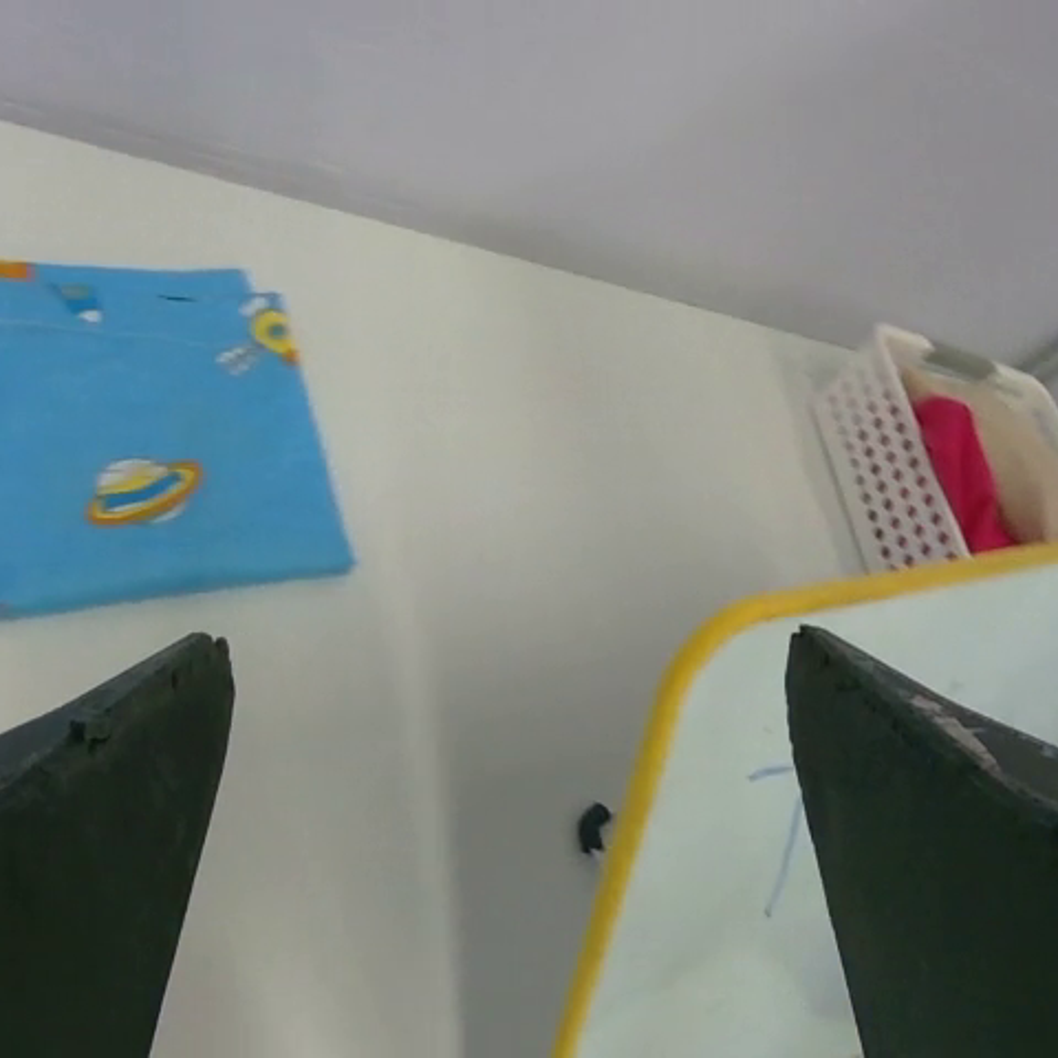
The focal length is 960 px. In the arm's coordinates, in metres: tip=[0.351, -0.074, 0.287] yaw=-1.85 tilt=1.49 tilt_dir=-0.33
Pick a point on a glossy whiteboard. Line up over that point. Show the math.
Glossy whiteboard: at (1050, 633)
Going straight down, the gripper lands at: (175, 956)
Offset right in the image: about 0.259 m
Offset up in the image: about 0.094 m
Image right, in the arm's axes = (cos(yaw), sin(yaw)) = (cos(-1.85), sin(-1.85)) = (-0.276, -0.961)
Image up, in the arm's axes = (-sin(yaw), cos(yaw)) = (0.961, -0.276)
Move = offset right * image right + offset up * image up = 0.259 * (-0.276, -0.961) + 0.094 * (0.961, -0.276) = (0.019, -0.275) m
Target = tip + move = (0.351, -0.074) + (0.019, -0.275) = (0.370, -0.349) m
Distance to move = sqrt(0.019^2 + (-0.275)^2) = 0.276 m
Already lined up (within 0.02 m)? 0.276 >= 0.02, so no
